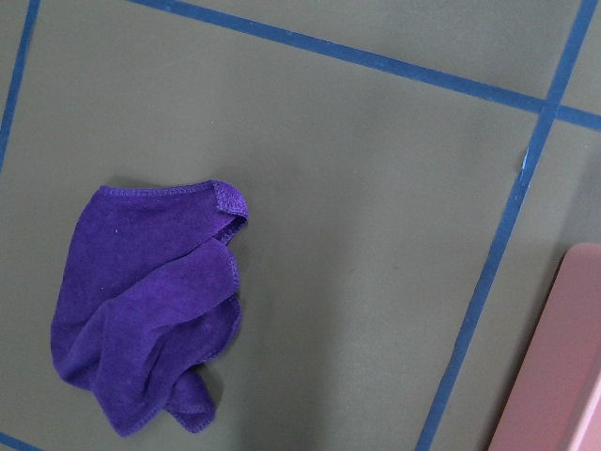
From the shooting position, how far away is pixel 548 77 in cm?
29.5

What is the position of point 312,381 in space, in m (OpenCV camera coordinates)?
(0.008, 0.122, 0.338)

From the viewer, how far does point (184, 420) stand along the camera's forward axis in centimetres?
34.7

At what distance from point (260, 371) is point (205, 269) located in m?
0.10

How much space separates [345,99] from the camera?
1.038 ft

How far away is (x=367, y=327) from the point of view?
328mm

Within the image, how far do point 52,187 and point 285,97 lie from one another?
0.680 ft

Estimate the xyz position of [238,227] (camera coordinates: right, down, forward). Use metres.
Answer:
(-0.048, 0.003, 0.334)

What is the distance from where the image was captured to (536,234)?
0.30 metres

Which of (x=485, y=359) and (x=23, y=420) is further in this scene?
(x=23, y=420)

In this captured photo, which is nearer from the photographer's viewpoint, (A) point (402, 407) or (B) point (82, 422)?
(A) point (402, 407)

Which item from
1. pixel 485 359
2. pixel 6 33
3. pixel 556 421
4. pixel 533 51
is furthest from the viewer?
pixel 6 33

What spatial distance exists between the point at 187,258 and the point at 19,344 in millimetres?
189

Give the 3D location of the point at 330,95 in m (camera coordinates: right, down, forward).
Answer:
(0.021, -0.094, 0.318)

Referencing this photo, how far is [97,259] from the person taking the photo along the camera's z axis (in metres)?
0.34

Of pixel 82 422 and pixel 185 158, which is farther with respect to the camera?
pixel 82 422

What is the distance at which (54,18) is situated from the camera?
1.133ft

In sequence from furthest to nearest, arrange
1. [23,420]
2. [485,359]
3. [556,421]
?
[23,420]
[485,359]
[556,421]

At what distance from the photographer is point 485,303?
31.4 centimetres

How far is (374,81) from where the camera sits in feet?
1.02

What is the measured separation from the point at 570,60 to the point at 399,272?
185mm

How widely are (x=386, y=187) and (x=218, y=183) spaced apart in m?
0.12

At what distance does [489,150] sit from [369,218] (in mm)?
96
